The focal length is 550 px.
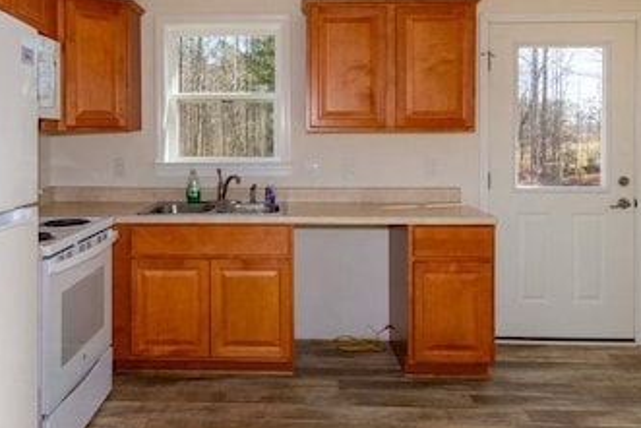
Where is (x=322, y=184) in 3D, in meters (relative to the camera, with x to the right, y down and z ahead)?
(0.00, -0.21, 3.66)

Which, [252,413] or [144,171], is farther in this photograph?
[144,171]

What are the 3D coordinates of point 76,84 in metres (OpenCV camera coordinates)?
(-1.41, -0.75, 3.00)

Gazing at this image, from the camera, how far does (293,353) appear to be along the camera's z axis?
3217 mm

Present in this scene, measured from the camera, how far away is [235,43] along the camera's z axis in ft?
11.7

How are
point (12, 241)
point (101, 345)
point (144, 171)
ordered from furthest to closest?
1. point (144, 171)
2. point (101, 345)
3. point (12, 241)

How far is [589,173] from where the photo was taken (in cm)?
376

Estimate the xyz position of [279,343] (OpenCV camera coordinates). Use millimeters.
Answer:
(-237, 687, 3103)

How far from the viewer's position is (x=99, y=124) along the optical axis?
3111mm

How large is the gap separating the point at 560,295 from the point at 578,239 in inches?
14.8

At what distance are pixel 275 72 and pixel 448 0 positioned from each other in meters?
1.14

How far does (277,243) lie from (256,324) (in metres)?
0.46

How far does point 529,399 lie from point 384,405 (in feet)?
2.43

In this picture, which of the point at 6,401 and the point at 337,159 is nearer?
the point at 6,401

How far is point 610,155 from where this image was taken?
3.73 m

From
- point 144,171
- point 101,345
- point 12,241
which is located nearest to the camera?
point 12,241

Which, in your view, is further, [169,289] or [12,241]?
[169,289]

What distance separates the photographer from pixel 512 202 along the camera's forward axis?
375 cm

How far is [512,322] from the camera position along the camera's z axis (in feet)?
12.6

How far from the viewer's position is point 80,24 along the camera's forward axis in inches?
118

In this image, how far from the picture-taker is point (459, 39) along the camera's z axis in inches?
129

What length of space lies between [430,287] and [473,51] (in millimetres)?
1412

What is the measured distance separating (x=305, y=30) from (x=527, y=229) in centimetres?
193
